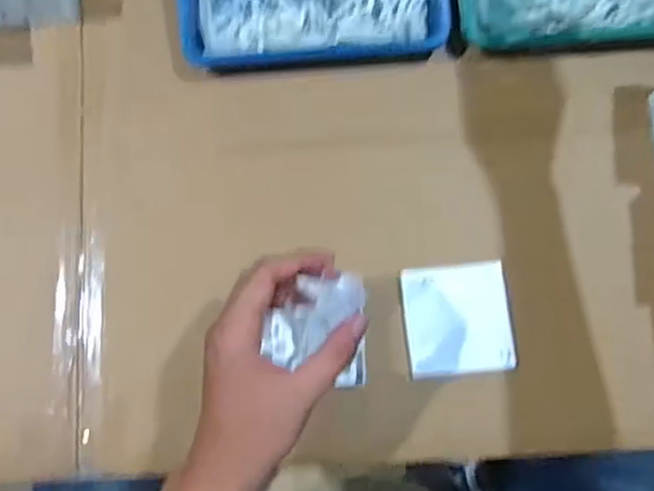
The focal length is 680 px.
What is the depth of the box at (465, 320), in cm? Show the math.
Edges: (452, 265), (464, 377)
Actual span ≈ 9.5 cm
Span in pixels = sqrt((464 - 452)^2 + (377 - 265)^2) = 113 px
Distance = focal length * actual span / span in pixels = 680 * 9.5 / 113 = 57.2 cm
